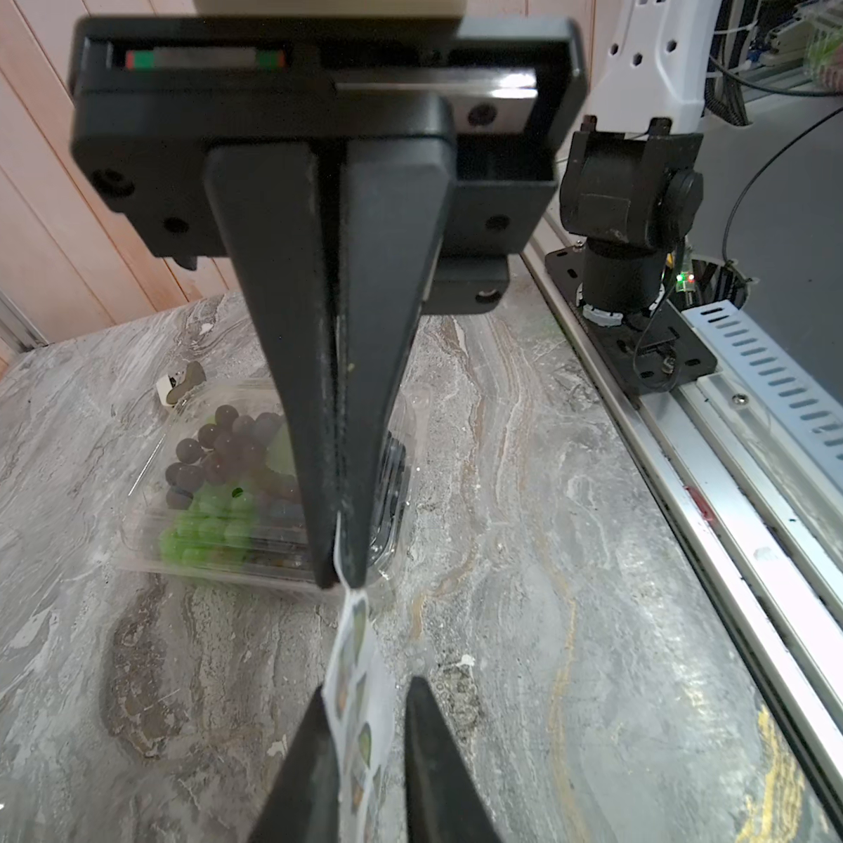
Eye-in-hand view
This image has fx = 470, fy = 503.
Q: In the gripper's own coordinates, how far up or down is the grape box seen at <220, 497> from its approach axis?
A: Shift 9.6 centimeters down.
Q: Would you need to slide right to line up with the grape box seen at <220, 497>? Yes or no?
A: no
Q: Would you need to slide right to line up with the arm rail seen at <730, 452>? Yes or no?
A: yes
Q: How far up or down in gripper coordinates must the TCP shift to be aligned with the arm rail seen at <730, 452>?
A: It's 6.7 centimeters down.
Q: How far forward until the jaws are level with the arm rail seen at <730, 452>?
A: Still 21.4 centimeters.
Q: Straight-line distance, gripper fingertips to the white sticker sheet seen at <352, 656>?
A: It's 1.7 centimeters.
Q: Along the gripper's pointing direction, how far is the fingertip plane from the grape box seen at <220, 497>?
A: Approximately 20.8 centimeters.
